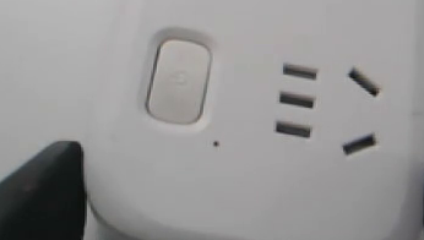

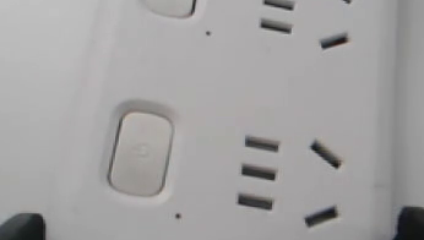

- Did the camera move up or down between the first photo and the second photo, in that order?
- Up.
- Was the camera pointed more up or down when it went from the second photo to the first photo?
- Down.
